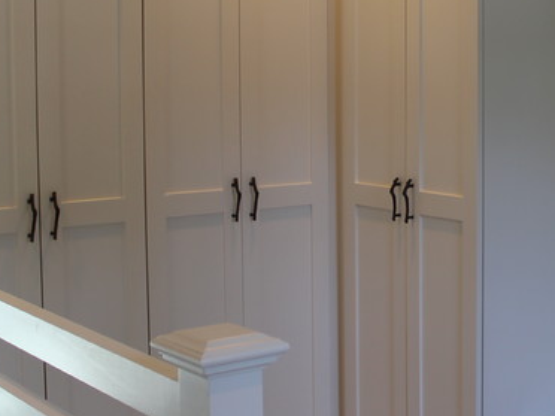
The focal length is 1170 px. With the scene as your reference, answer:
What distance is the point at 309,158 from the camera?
11.1ft

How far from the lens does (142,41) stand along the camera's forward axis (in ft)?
10.2

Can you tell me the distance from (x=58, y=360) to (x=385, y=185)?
4.37ft

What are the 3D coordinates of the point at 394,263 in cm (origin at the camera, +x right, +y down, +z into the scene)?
(33, 15, 327)

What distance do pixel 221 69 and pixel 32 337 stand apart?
3.82ft

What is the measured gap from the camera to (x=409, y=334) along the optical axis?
3.24m

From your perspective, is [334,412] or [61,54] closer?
[61,54]

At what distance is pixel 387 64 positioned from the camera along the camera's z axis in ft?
10.6

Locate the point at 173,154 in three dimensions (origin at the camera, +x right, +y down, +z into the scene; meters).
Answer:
(-0.28, -0.15, 3.19)

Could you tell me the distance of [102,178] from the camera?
3097mm

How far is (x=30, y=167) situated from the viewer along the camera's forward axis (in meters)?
3.01

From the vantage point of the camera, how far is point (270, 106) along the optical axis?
330cm

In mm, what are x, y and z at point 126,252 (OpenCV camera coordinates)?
(-393, 115, 3150)

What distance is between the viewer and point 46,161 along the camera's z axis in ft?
9.93

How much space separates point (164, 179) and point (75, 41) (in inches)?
17.2

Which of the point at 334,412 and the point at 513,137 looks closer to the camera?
the point at 513,137

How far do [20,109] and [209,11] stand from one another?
1.88 ft

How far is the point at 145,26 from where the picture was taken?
3097mm

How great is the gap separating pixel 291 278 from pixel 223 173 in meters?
0.38

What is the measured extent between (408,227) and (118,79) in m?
0.87
